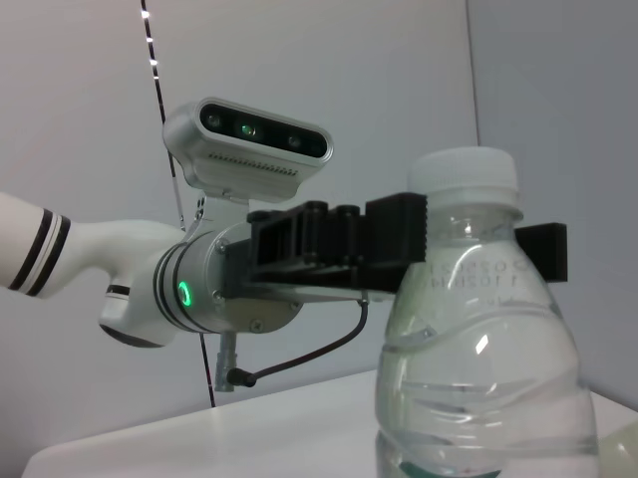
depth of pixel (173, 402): 756 mm
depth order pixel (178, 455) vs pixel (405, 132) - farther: pixel (405, 132)
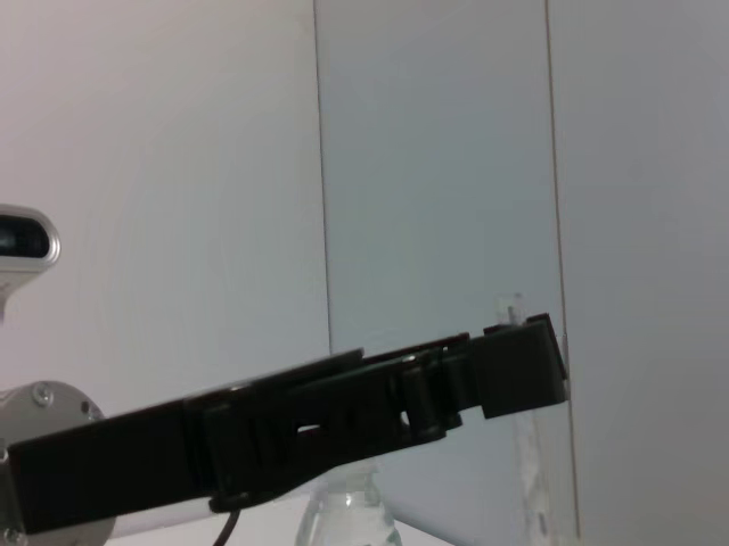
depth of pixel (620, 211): 499 mm
